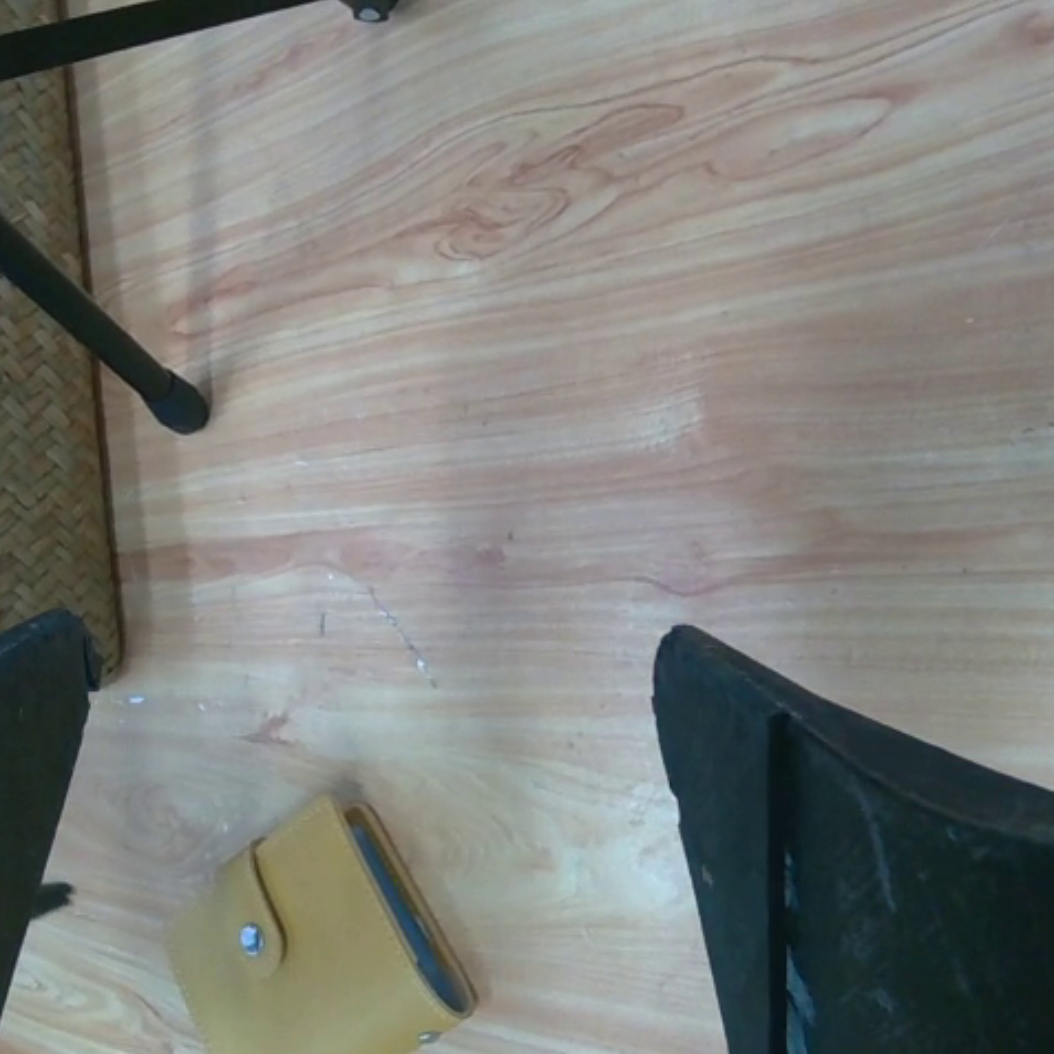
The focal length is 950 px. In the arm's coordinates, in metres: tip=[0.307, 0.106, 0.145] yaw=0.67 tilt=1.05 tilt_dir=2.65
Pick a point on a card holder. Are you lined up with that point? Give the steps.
Card holder: pixel (314, 960)
Going straight down, the gripper lands at: (666, 600)
Offset right in the image ≈ -0.112 m
Offset up in the image ≈ -0.115 m
Image right, in the arm's axes = (cos(yaw), sin(yaw)) = (cos(0.67), sin(0.67)) = (0.784, 0.621)
Image up, in the arm's axes = (-sin(yaw), cos(yaw)) = (-0.621, 0.784)
Move = offset right × image right + offset up × image up = -0.112 × (0.784, 0.621) + (-0.115) × (-0.621, 0.784) = (-0.016, -0.160) m
Target = tip + move = (0.307, 0.106) + (-0.016, -0.160) = (0.291, -0.054) m
Distance to move = √((-0.016)² + (-0.160)²) = 0.161 m
Lined up (within 0.02 m)? 0.161 ≥ 0.02, so no
